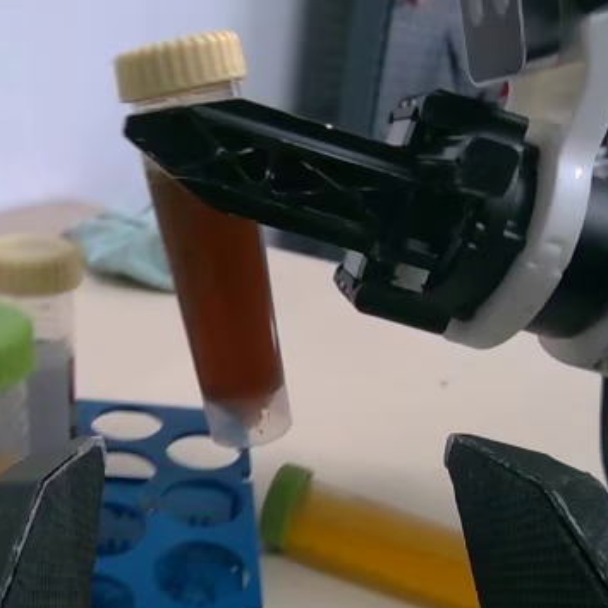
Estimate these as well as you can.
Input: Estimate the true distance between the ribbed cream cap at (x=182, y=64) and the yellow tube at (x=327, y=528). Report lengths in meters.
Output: Roughly 0.18 meters.
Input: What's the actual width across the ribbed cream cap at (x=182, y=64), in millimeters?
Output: Approximately 11 millimeters.
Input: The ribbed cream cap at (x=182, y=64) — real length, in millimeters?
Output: Around 31 millimeters, longest side.
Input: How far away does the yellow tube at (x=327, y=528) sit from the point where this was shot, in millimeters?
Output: 265 millimeters.
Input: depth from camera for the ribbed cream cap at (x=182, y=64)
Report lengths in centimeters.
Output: 15 centimeters from the camera.
